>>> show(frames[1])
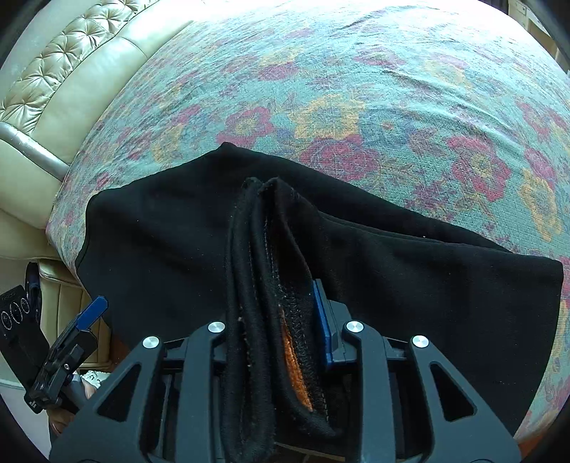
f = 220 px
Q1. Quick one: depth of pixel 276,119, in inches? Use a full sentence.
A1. Seen from the camera, pixel 276,119 lies at a depth of 9.5 inches.

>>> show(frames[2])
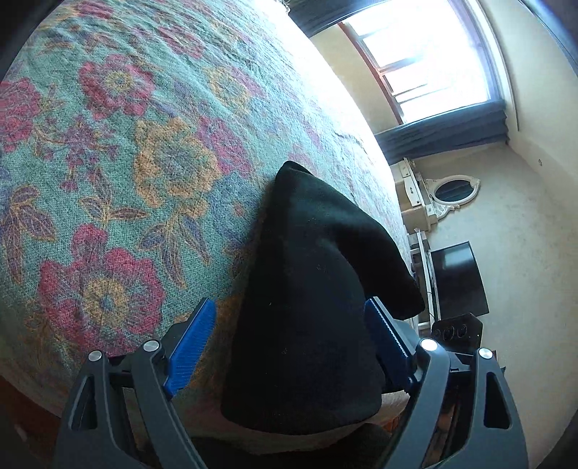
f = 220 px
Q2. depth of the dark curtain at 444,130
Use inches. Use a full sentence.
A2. The dark curtain at 444,130 has a depth from the camera of 92.9 inches.

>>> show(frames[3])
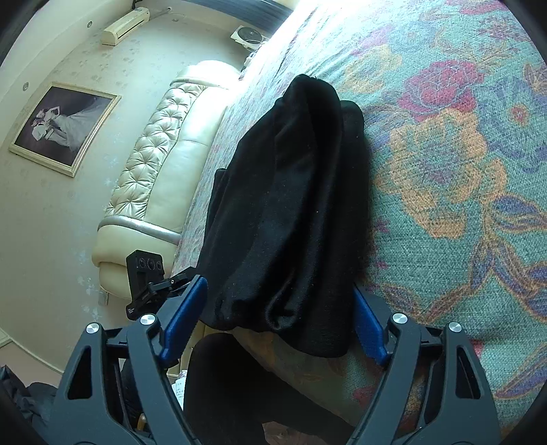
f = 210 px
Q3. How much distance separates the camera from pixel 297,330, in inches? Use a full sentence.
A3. The camera sees pixel 297,330 at a depth of 4.3 inches.

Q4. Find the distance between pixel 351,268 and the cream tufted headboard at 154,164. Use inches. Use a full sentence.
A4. distance from pixel 351,268 to the cream tufted headboard at 154,164 is roughly 57.3 inches

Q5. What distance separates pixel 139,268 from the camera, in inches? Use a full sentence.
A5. Pixel 139,268 lies at roughly 12.6 inches from the camera.

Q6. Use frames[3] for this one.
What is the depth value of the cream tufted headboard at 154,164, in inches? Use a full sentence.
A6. The scene depth at the cream tufted headboard at 154,164 is 47.6 inches.

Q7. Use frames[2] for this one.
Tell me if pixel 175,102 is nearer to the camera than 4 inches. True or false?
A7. false

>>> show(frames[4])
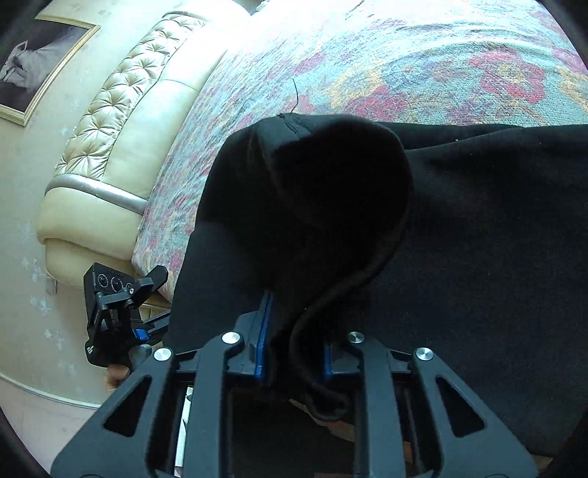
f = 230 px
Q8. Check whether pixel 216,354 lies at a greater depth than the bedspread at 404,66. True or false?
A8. false

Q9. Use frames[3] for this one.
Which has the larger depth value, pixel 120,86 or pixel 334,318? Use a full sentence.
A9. Given pixel 120,86 and pixel 334,318, the farther one from the lens is pixel 120,86.

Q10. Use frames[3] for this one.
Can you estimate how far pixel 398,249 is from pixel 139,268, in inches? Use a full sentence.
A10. The direct distance between pixel 139,268 and pixel 398,249 works out to 15.5 inches.

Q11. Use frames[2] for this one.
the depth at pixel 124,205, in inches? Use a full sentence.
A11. Pixel 124,205 has a depth from the camera of 3.9 inches.

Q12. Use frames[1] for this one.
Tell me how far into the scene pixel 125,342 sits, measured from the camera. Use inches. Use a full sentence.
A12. Pixel 125,342 appears at a camera distance of 6.8 inches.

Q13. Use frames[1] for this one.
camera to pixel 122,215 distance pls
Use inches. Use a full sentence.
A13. The image puts pixel 122,215 at a depth of 8.8 inches.

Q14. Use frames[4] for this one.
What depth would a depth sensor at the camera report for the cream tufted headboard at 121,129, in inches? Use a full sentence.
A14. The estimated depth of the cream tufted headboard at 121,129 from the camera is 28.8 inches.

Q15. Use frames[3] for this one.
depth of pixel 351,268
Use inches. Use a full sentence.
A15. Pixel 351,268 sits 4.2 inches from the camera.

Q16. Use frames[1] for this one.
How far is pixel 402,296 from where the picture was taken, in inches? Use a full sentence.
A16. The range from the camera to pixel 402,296 is 4.6 inches.

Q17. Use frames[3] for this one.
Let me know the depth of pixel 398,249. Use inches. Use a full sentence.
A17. The distance between the lens and pixel 398,249 is 4.0 inches.

